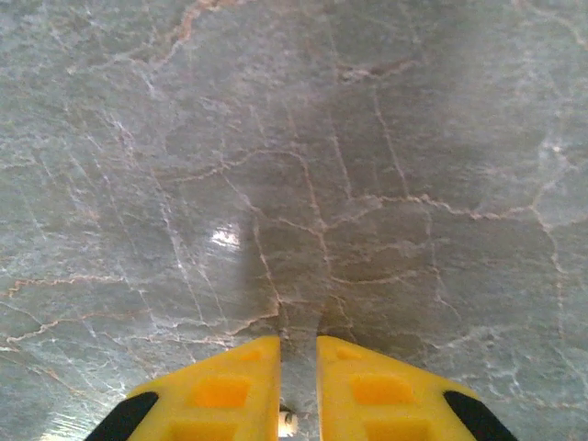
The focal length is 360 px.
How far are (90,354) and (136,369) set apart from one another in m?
0.015

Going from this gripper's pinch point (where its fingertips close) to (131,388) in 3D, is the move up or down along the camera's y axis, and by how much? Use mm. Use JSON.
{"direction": "down", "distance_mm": 20}

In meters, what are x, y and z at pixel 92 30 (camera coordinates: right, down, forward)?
(-0.038, -0.035, 0.066)

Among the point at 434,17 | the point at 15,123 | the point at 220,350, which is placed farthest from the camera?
the point at 220,350

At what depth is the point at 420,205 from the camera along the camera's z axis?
0.230 feet

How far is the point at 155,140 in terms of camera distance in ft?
0.243

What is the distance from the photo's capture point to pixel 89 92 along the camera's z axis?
0.236 ft

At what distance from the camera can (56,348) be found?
113 millimetres

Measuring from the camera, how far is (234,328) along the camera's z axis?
0.094 meters

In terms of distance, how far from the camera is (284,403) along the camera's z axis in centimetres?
10.5

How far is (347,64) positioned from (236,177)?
3.1cm

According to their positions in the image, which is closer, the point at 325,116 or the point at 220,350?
the point at 325,116

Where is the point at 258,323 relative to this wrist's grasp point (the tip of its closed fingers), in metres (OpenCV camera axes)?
(-0.010, -0.008, -0.001)

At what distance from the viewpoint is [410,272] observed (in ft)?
0.254

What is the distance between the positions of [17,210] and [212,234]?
0.052 metres

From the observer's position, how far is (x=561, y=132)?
0.060m

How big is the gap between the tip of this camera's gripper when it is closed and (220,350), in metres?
0.023

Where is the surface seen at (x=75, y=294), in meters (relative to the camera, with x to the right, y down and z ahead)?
(-0.062, 0.022, 0.100)

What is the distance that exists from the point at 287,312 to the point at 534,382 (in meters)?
0.061

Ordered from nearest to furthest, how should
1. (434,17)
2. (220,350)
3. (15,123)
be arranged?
(434,17), (15,123), (220,350)

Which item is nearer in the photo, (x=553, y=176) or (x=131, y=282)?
(x=553, y=176)

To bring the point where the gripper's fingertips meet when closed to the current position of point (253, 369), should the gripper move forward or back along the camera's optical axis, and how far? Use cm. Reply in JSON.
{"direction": "back", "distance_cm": 2.1}

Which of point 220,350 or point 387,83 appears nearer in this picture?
point 387,83

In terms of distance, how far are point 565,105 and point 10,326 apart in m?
0.154

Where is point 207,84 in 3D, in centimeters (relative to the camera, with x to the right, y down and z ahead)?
(-1.7, -2.5, 6.7)

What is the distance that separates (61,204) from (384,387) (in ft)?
0.278

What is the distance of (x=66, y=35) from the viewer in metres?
0.068
